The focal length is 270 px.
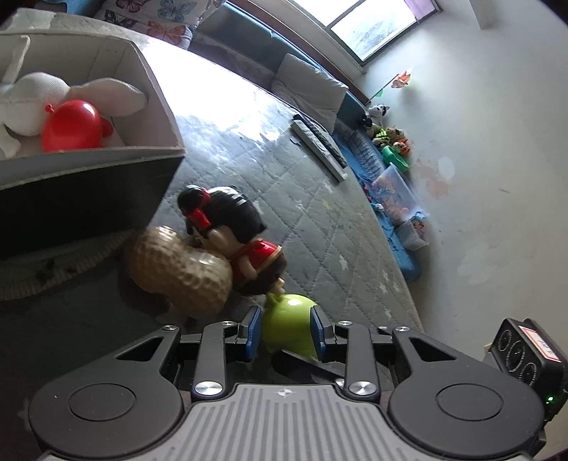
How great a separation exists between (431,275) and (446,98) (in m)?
1.562

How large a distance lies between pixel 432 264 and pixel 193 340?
2.033 metres

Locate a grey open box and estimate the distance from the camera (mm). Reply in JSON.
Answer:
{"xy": [88, 166], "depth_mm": 87}

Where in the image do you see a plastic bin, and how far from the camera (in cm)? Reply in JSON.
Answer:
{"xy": [394, 188], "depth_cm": 175.6}

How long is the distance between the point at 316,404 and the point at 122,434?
0.047m

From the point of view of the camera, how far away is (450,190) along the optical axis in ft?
5.630

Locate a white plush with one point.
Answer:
[31, 101]

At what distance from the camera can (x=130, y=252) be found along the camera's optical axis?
0.134 meters

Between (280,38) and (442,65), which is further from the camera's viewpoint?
(442,65)

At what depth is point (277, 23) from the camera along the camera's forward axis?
60.73 inches

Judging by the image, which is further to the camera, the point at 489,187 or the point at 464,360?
the point at 489,187

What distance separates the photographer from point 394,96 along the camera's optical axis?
2.134 meters

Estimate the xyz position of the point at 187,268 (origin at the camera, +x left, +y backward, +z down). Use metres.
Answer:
(0.056, -0.143, 0.012)

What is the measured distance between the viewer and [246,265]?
17.6 centimetres

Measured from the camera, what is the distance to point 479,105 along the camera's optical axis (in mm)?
1501

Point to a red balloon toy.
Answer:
[72, 126]

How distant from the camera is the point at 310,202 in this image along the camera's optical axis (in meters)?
0.374

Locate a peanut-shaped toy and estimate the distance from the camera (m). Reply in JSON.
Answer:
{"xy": [176, 271], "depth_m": 0.139}

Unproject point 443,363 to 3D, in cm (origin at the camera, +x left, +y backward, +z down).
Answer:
(-4.8, -6.5, 3.5)

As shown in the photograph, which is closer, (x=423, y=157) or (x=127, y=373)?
(x=127, y=373)

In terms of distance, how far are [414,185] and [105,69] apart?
219.7cm

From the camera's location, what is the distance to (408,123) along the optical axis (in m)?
2.013
